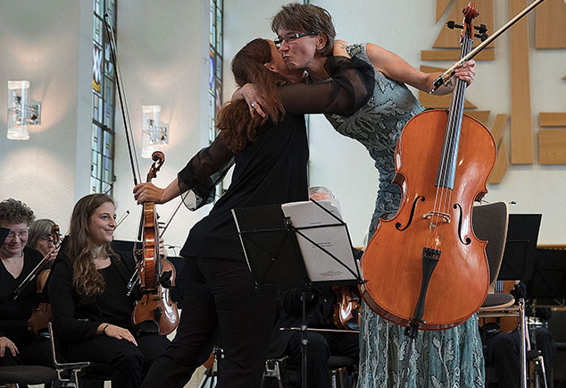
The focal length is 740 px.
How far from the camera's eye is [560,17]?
8.85m

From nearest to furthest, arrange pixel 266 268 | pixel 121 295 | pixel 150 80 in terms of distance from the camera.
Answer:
1. pixel 266 268
2. pixel 121 295
3. pixel 150 80

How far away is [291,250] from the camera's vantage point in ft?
7.03

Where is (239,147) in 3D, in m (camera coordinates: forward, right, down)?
(2.07, -0.12, -0.13)

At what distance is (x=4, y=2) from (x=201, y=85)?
223 cm

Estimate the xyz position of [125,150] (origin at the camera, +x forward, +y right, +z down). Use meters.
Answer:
(7.50, -1.60, -0.44)

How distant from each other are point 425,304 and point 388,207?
0.46 meters

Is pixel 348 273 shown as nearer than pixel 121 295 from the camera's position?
Yes

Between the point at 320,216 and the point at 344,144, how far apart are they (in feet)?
23.4

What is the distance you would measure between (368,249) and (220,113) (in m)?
0.59

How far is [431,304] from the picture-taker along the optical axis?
2.12 metres

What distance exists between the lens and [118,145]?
7551mm

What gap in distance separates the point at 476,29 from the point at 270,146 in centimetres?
99

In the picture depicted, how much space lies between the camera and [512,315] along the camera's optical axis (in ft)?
10.6

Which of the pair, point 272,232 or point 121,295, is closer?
point 272,232

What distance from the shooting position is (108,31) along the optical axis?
3.27 metres

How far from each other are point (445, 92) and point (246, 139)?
0.77m

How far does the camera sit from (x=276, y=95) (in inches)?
80.5

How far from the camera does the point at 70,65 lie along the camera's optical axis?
5965 millimetres

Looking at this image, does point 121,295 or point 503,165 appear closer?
point 121,295

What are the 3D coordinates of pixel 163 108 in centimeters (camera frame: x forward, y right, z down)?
(758, -122, -88)

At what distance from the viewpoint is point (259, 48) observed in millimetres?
2167

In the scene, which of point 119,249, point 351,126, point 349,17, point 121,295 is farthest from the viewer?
point 349,17
